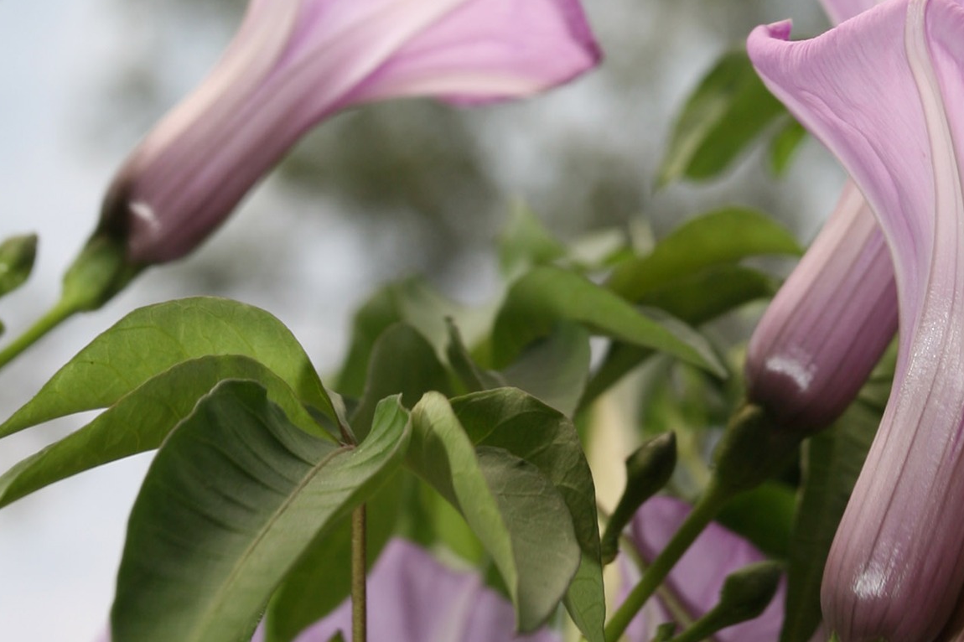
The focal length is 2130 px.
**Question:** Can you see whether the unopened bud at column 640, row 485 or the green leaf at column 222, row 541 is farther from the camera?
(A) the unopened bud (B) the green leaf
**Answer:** A

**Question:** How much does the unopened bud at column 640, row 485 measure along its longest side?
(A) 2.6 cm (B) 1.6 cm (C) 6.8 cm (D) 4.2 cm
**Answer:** B

